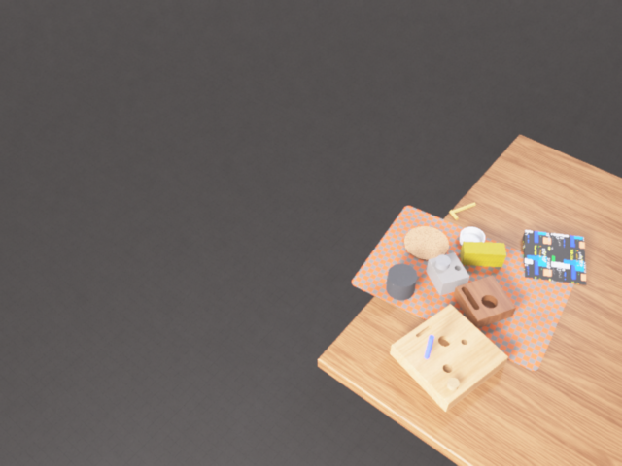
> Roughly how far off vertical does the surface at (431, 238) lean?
About 90°.
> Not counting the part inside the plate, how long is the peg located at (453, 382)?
About 11 mm.
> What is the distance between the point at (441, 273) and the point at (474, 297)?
About 77 mm.
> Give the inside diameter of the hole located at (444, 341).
About 22 mm.
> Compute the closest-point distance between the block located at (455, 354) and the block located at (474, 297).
About 14 mm.
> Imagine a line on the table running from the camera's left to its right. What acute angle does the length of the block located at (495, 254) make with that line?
About 4°.
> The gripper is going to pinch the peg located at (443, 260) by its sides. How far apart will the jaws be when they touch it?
About 28 mm.
